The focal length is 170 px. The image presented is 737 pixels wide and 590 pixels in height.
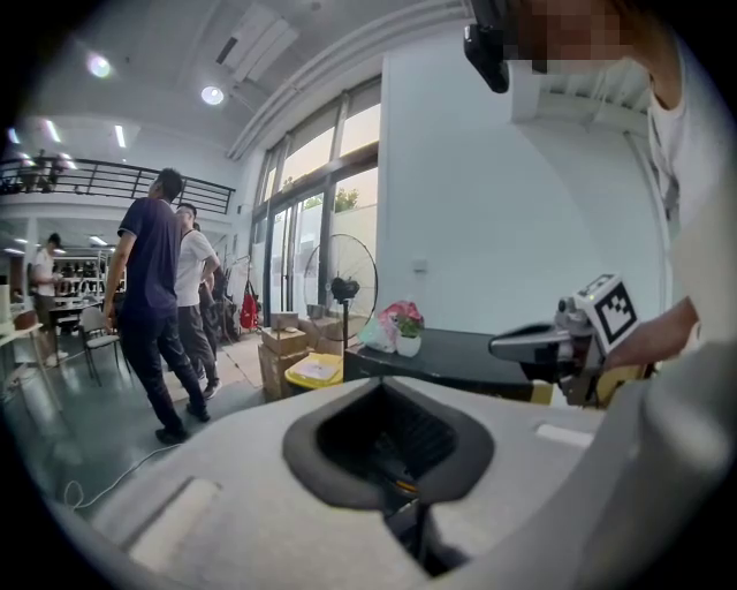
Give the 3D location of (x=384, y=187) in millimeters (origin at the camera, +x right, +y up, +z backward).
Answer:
(87, 883, -1321)

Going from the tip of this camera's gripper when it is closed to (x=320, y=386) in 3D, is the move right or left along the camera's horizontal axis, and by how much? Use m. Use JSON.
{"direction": "left", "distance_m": 0.290}

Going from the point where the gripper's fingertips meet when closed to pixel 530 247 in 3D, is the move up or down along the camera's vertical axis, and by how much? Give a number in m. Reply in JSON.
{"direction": "up", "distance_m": 0.331}

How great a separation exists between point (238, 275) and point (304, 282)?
1.48 meters

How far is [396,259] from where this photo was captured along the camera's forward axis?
51.41 inches

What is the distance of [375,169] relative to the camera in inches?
68.27

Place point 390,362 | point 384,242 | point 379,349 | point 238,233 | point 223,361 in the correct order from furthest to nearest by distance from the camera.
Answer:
point 238,233 → point 223,361 → point 384,242 → point 379,349 → point 390,362

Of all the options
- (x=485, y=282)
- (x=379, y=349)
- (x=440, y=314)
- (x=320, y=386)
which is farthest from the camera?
(x=440, y=314)

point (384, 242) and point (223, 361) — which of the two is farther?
point (223, 361)

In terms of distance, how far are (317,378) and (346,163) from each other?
2260 millimetres

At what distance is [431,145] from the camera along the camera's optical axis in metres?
1.11

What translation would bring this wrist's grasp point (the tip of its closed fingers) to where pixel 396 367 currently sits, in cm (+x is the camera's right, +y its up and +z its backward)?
(5.9, -16.5, -37.1)

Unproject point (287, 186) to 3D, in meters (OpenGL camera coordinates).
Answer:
(-1.423, 1.756, -2.424)

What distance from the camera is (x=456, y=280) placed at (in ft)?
3.55

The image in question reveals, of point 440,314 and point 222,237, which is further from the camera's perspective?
point 222,237

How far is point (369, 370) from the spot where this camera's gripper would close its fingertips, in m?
0.47

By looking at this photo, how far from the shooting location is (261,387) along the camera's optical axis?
4.651 ft

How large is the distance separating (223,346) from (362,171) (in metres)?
3.23

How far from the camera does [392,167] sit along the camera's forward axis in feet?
4.25

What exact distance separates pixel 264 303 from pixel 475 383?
3.33m

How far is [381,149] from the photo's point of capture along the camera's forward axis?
4.304 ft

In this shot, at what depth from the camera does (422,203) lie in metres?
1.18

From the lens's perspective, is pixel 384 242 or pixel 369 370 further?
pixel 384 242

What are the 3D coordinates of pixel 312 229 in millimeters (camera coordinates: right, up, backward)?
(-845, 868, -2251)

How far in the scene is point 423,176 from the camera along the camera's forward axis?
3.823 feet

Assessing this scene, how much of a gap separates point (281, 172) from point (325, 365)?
3603 millimetres

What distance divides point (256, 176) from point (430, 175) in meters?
4.17
